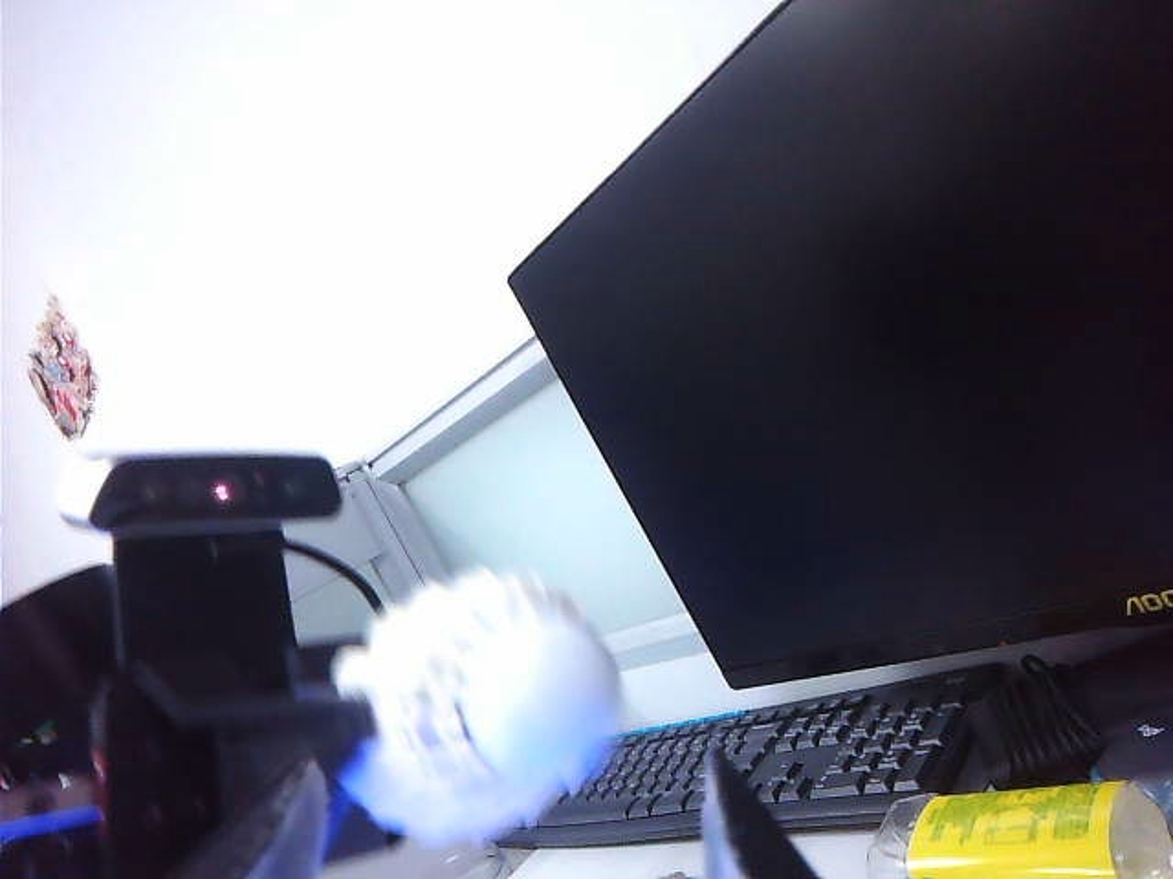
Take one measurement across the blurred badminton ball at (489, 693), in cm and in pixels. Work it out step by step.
Actual span ≈ 6.8 cm
Opposite edges: (348, 795), (588, 622)
Span in pixels = √((588 − 348)² + (795 − 622)²) = 296 px
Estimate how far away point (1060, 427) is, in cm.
36.8
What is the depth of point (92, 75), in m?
1.210
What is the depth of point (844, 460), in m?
0.445
